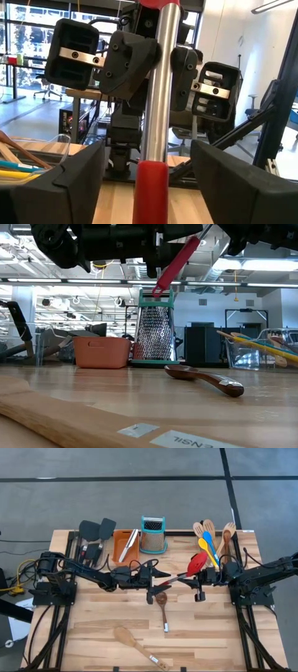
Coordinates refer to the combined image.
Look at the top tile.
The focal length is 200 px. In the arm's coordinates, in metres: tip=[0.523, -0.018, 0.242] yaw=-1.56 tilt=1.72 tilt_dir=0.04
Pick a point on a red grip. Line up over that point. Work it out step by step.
Red grip: pixel (151, 193)
Where the gripper would land: (150, 149)
Gap right in the picture ≈ 0.001 m
Gap up in the picture ≈ -0.022 m
Picture right, in the arm's axes = (cos(yaw), sin(yaw)) = (cos(-1.56), sin(-1.56)) = (0.011, -1.000)
Picture up, in the arm's axes = (-sin(yaw), cos(yaw)) = (1.000, 0.011)
Move = gap right × picture right + gap up × picture up = 0.001 × (0.011, -1.000) + (-0.022) × (1.000, 0.011) = (-0.022, -0.001) m
Goal = tip + move = (0.523, -0.018) + (-0.022, -0.001) = (0.501, -0.019) m
Distance to move = √((-0.022)² + (-0.001)²) = 0.022 m
Lined up already (within 0.02 m)? 0.022 ≥ 0.02, so no
